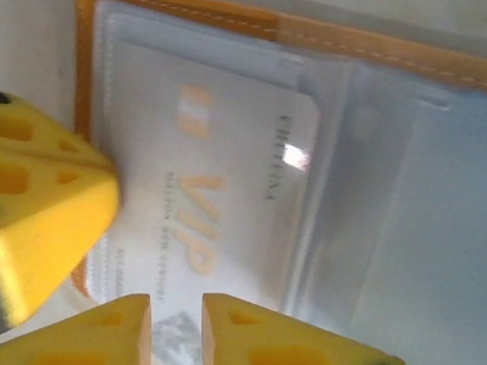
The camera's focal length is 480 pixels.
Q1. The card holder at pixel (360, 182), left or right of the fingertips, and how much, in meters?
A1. That's 0.033 m to the right.

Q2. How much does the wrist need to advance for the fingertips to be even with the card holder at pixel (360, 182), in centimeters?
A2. Approximately 0.6 cm.

